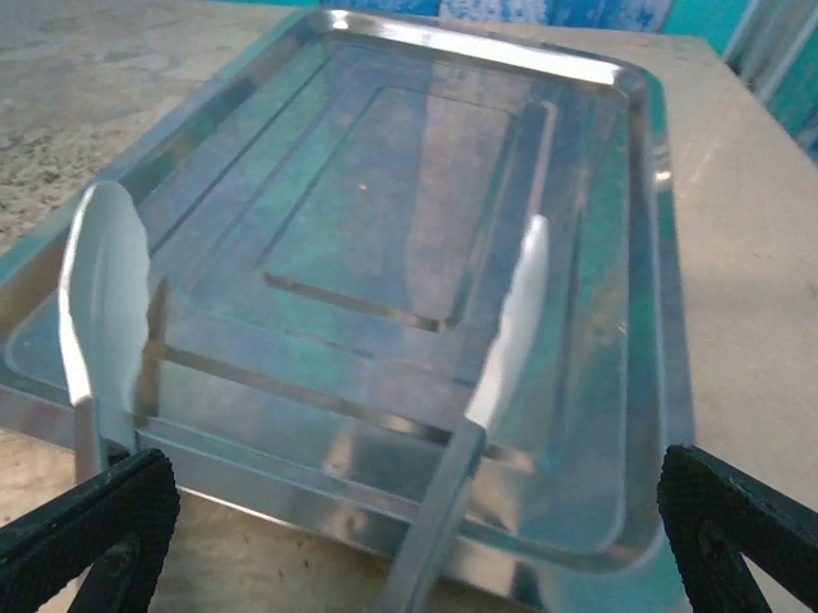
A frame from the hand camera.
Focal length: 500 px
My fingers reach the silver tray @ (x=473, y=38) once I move 40 mm right, 76 mm up and 331 mm forward.
